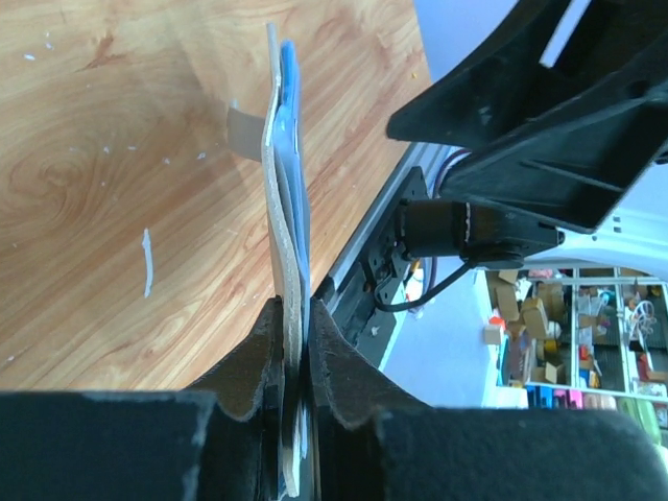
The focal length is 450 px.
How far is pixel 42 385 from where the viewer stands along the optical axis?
170 mm

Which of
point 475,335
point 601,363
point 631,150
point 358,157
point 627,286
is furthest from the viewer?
point 627,286

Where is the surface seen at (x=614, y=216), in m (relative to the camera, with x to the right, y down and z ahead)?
(0.267, -0.032, 0.449)

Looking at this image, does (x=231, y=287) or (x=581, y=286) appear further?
(x=581, y=286)

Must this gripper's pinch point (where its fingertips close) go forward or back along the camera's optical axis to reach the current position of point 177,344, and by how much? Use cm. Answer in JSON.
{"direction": "forward", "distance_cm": 8.2}

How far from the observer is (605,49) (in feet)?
0.715

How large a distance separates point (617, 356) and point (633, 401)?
1.671ft

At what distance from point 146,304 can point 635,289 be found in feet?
17.072

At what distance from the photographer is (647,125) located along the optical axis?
0.632ft

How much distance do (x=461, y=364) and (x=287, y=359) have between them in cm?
67.2

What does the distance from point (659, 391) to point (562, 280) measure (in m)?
1.266

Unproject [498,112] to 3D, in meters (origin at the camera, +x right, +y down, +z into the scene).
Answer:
(0.089, -0.075, 0.252)

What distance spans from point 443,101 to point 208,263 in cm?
15.4

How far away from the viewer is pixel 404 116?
0.772 feet

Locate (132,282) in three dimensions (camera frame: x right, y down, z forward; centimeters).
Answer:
(-9.7, 1.5, 20.8)

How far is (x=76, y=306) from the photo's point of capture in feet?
0.604

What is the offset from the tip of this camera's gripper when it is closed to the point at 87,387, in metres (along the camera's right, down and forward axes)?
(-0.094, 0.040, 0.037)

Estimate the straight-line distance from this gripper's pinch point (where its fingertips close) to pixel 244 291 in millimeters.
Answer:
139

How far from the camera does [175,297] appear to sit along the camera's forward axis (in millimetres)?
231

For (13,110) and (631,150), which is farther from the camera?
(631,150)

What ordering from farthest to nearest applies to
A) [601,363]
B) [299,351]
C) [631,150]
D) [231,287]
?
[601,363], [231,287], [631,150], [299,351]

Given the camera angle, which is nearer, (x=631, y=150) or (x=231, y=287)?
(x=631, y=150)

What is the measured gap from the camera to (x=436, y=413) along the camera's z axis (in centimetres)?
3.4

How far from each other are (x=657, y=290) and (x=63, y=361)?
527.5 centimetres

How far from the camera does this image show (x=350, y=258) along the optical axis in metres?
0.409

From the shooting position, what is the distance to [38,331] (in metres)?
0.169

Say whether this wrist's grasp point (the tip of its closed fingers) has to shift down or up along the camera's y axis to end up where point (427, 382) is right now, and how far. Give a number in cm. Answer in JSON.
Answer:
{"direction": "down", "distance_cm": 14.6}
